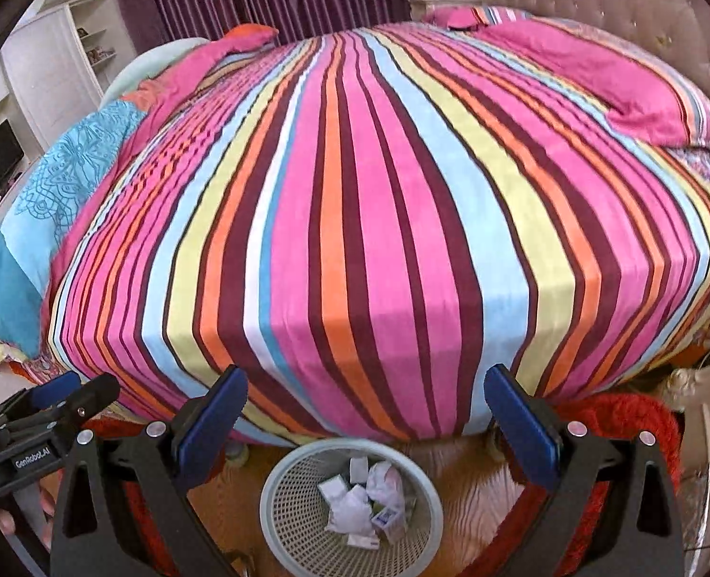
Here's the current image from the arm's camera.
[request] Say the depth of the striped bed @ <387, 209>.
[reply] The distance from the camera to the striped bed @ <387, 209> is 20.1 cm.
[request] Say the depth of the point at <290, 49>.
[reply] The distance from the camera to the point at <290, 49> is 89.4 cm.
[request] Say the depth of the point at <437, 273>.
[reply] The distance from the camera to the point at <437, 273> is 17.3 cm.
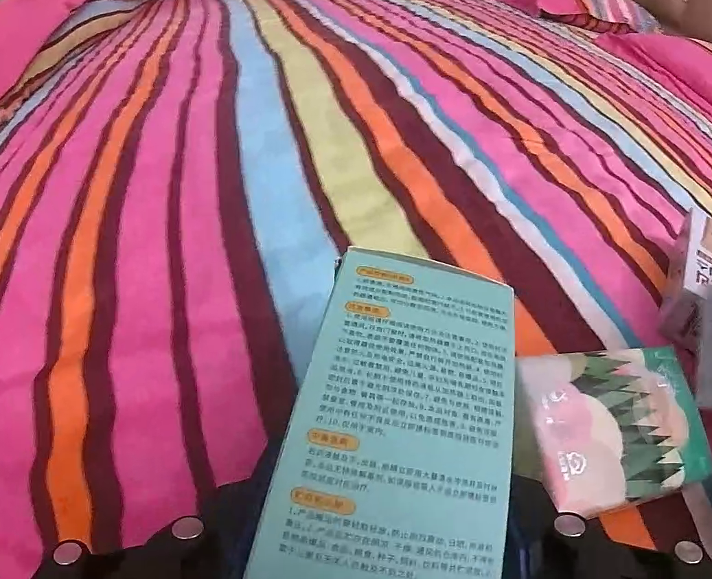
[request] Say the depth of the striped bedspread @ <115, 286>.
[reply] The distance from the camera to the striped bedspread @ <115, 286> is 16.0 cm.
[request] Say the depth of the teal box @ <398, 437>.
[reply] The distance from the camera to the teal box @ <398, 437> is 7.7 cm.
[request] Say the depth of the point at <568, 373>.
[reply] The distance from the camera to the point at <568, 373> is 11.3 cm.
